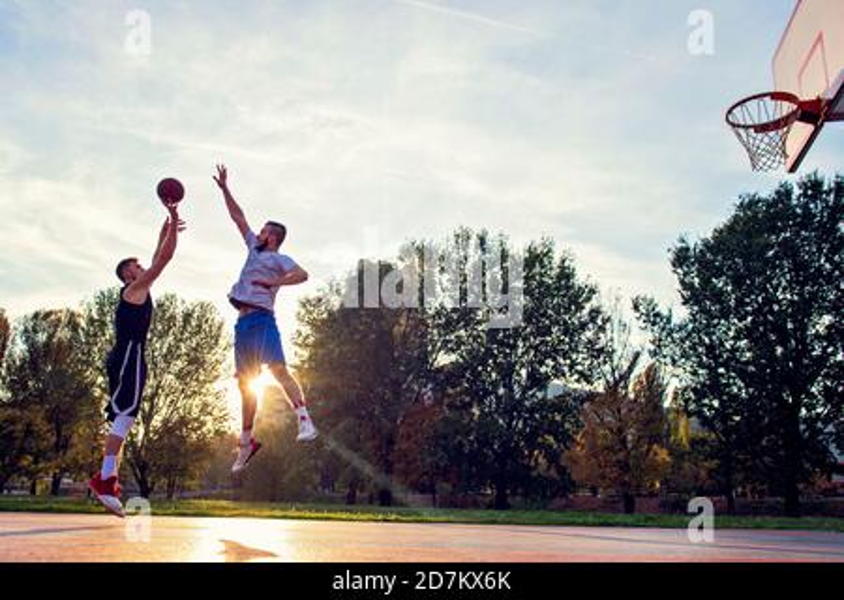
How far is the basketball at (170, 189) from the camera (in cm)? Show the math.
Edges: (156, 191), (185, 191)
True size ~ 28.7 cm
Size in pixels = 185 - 156 = 29 px
Focal length ~ 710 px
Depth = focal length * true size / size in pixels = 710 * 28.7 / 29 = 702.7 cm
